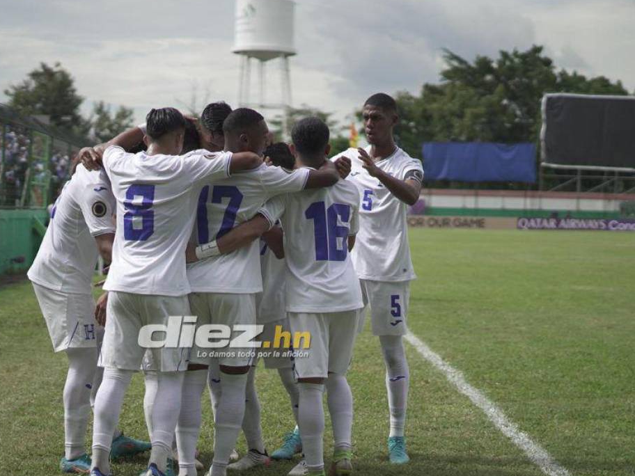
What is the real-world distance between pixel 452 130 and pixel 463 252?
4446 centimetres

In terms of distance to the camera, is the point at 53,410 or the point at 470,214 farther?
the point at 470,214

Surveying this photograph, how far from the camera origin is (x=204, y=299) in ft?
15.4

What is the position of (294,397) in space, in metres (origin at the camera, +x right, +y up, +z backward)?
(-0.15, -1.04, -5.60)

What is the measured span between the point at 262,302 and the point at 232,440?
856 millimetres

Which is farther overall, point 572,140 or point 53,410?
point 572,140

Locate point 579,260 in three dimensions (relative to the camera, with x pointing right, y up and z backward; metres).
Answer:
(7.85, -0.68, -25.99)

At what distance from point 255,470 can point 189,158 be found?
2.00 metres

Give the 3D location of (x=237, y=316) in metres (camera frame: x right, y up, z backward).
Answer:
(-0.44, -0.43, -4.67)

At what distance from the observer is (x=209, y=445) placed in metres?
5.69

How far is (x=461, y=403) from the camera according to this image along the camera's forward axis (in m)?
6.96

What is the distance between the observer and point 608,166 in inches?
349

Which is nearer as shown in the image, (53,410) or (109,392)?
(109,392)

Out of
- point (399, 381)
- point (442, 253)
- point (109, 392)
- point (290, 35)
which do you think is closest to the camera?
point (109, 392)

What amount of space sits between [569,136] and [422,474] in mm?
5285

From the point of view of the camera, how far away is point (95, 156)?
490 cm

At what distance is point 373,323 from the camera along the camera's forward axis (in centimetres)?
565

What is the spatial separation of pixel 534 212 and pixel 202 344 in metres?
59.7

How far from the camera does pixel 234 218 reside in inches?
186

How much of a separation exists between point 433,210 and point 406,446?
5680 centimetres

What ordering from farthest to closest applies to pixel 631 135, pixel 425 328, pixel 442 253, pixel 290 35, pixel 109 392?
pixel 290 35
pixel 442 253
pixel 425 328
pixel 631 135
pixel 109 392

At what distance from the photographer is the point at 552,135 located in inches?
365

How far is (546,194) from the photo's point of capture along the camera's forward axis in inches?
2477
